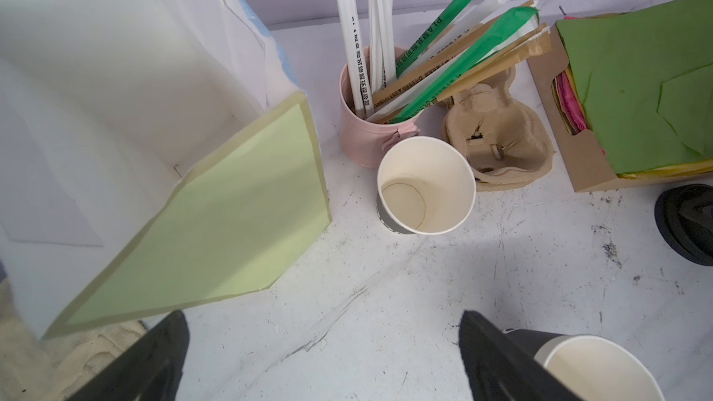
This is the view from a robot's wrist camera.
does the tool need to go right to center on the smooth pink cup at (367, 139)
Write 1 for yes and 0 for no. 1
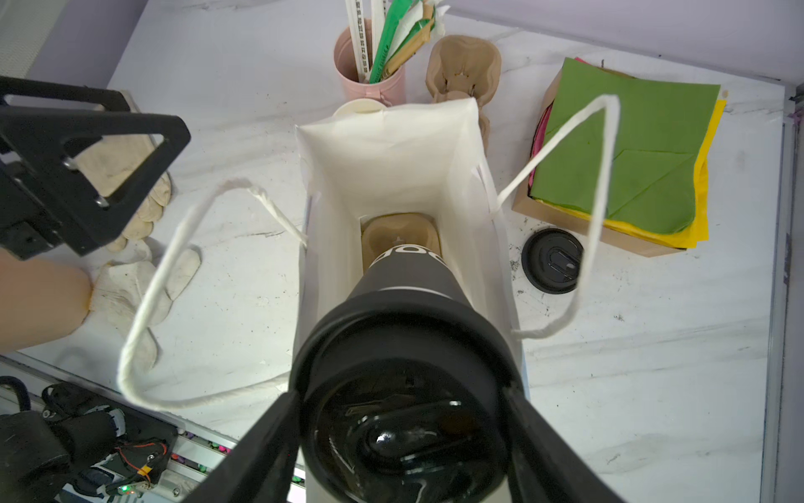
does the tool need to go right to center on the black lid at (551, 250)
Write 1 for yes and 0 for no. 1
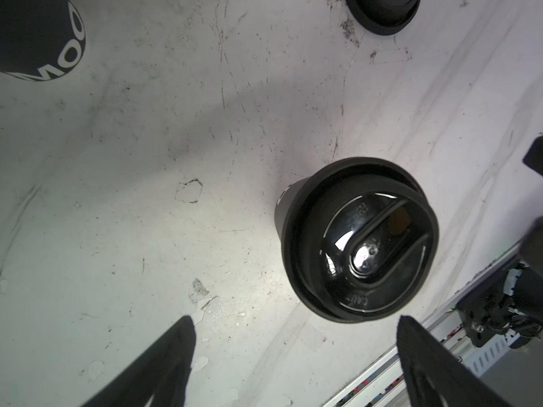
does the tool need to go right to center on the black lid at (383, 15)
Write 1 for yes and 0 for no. 1
